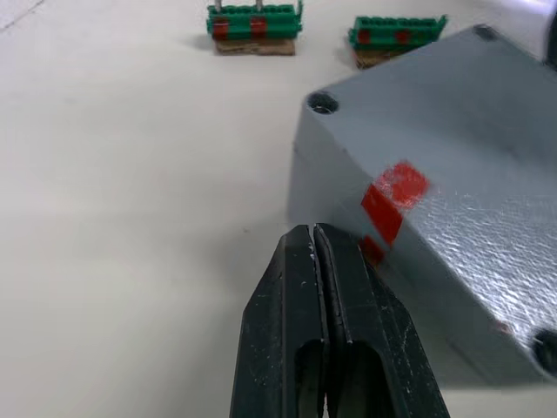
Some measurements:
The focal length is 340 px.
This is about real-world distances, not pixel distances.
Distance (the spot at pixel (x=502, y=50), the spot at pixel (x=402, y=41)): 3.8 inches
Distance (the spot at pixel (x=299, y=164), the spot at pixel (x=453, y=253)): 1.9 inches
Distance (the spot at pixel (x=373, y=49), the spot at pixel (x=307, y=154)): 5.2 inches
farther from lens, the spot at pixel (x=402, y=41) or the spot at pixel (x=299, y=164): the spot at pixel (x=402, y=41)
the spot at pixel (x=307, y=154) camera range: 3.6 inches
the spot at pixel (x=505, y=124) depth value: 3.3 inches
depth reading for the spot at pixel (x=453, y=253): 2.5 inches
